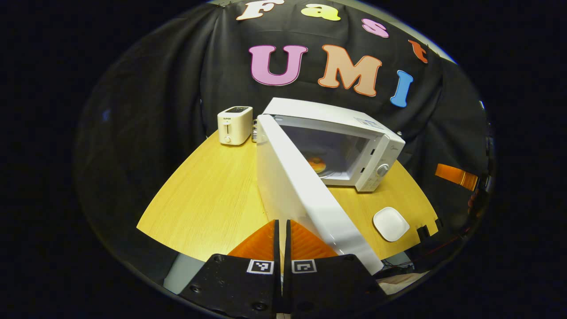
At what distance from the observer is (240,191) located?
414mm

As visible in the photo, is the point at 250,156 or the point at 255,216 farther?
the point at 250,156

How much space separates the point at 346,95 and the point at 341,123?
0.495 m

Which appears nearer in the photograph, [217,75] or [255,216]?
[255,216]

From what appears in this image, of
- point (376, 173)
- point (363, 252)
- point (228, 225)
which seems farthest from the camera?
point (376, 173)

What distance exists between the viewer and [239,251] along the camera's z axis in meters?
0.083

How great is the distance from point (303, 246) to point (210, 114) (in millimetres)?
945

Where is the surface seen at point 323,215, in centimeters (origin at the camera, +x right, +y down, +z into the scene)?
(3.6, 5.4, 11.8)

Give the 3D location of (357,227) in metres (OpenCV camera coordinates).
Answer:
(0.209, 0.207, 0.327)

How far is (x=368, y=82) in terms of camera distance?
0.552 meters

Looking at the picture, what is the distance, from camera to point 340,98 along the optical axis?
2.132ft

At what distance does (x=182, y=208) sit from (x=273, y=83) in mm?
764

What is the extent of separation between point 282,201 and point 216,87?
0.852m

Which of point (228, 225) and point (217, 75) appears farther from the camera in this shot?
point (217, 75)

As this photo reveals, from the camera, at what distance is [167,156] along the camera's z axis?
0.549 meters

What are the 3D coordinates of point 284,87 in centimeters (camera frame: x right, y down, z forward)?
(0.4, -46.5, 66.7)

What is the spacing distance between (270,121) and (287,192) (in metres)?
0.184

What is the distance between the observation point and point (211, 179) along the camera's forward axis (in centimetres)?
43.0

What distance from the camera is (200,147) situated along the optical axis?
0.585 meters

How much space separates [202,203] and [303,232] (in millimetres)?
347

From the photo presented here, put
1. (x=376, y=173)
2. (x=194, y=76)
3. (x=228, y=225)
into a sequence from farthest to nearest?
1. (x=194, y=76)
2. (x=376, y=173)
3. (x=228, y=225)

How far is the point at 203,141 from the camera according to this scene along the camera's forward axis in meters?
0.863

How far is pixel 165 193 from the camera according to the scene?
330 millimetres
